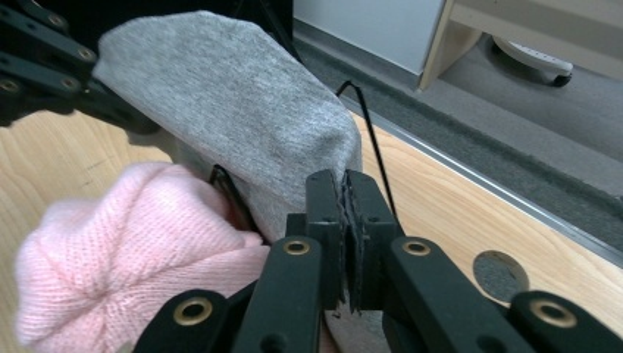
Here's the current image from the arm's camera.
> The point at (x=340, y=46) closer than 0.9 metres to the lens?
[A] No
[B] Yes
[A]
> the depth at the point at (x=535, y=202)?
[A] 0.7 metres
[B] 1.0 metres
[B]
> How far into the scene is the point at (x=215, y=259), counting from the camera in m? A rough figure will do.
0.1 metres
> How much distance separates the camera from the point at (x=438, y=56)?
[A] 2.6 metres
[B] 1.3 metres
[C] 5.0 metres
[B]
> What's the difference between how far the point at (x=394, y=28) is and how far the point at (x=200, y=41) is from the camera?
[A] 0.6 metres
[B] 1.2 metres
[B]
